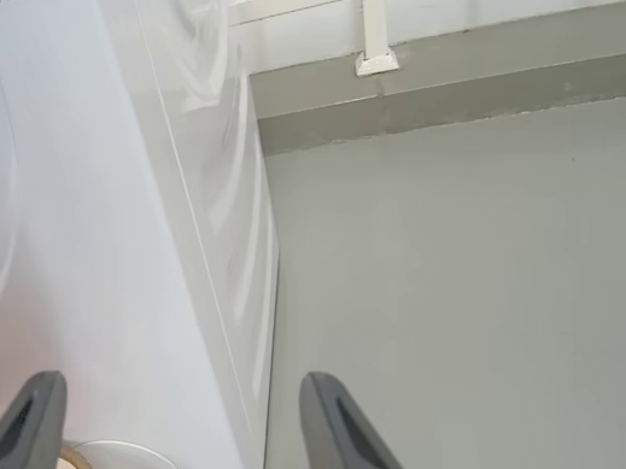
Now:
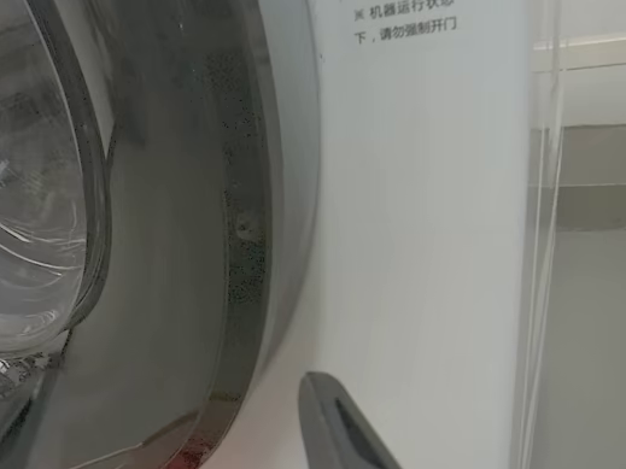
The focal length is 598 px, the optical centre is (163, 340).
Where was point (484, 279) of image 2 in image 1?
[120, 149]
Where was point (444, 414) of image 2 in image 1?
[130, 249]
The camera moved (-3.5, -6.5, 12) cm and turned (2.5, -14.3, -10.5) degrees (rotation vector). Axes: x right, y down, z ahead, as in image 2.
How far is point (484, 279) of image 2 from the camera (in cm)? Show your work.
Match in image 1: (120, 149)
Lens distortion: small
Corrected for the turn = (120, 149) rotated by (-2.5, 14.3, 10.5) degrees = (303, 183)
Parallax in x = 303 - 484 = -181 px
Pixels from centre = 303 - 163 = 140 px
Depth = (focal length · move right - pixels from centre · move ahead) / parallax = (598 · (-3.5) - 140 · 12) / (-181) = (-2093 - 1680) / (-181) = -3773 / (-181) = 20.8 cm
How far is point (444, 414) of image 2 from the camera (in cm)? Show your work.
Match in image 1: (130, 249)
Lens distortion: small
Corrected for the turn = (130, 249) rotated by (-2.5, 14.3, 10.5) degrees = (295, 283)
Parallax in x = 295 - 444 = -149 px
Pixels from centre = 295 - 163 = 132 px
Depth = (focal length · move right - pixels from centre · move ahead) / parallax = (598 · (-3.5) - 132 · 12) / (-149) = (-2093 - 1584) / (-149) = -3677 / (-149) = 24.7 cm
